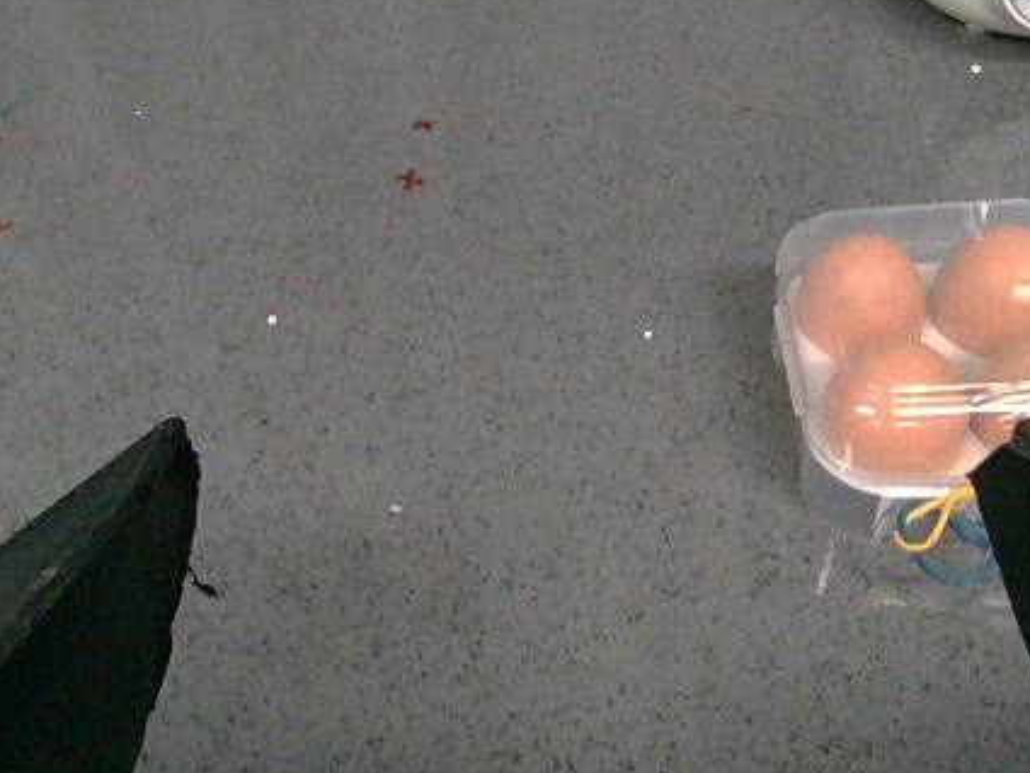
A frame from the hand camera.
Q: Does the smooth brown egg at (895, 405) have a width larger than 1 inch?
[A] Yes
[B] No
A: A
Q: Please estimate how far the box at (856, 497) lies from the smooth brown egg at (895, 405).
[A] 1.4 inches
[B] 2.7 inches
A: A
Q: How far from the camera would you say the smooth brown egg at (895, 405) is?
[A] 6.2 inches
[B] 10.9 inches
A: B
